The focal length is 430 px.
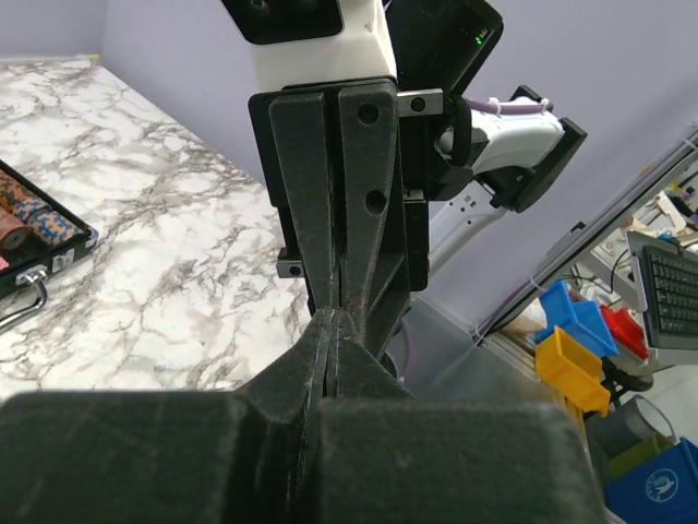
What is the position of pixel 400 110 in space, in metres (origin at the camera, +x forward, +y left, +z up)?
(0.175, -0.020, 0.064)

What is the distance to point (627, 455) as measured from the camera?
7.385ft

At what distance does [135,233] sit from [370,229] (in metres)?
0.58

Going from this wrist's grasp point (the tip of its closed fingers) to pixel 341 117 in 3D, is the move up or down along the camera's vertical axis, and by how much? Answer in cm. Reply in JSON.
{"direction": "up", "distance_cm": 7.5}

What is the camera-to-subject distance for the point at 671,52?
0.63 meters

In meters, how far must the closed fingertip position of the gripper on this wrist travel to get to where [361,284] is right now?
0.02

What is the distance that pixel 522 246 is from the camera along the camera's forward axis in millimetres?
838

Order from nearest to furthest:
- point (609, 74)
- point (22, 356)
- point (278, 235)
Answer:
point (22, 356) < point (609, 74) < point (278, 235)

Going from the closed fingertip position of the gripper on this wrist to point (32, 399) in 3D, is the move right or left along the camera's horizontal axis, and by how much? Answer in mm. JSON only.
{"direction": "left", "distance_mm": 19}

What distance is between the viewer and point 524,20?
66.4 cm

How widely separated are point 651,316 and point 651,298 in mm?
25

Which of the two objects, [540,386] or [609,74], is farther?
[540,386]

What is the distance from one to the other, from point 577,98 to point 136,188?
0.74 meters

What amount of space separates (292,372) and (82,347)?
495mm

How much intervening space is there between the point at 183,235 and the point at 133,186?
0.405 ft

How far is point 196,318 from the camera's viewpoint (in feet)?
1.94

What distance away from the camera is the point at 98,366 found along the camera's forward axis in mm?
477

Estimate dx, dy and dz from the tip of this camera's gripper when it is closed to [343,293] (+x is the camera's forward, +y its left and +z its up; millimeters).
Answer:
(14, -3, 9)

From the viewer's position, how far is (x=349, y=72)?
6.84 inches

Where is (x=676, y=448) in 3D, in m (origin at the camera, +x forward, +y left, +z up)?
(1.935, -1.487, -0.827)

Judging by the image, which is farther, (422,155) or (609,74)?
(609,74)

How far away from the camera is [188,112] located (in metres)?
0.94

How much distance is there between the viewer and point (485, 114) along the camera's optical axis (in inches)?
14.84

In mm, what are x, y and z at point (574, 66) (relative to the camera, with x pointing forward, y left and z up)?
(674, -355, 321)

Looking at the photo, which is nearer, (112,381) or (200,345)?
(112,381)

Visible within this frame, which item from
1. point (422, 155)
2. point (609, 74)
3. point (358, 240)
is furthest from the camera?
point (609, 74)

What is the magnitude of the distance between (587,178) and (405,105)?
2.302ft
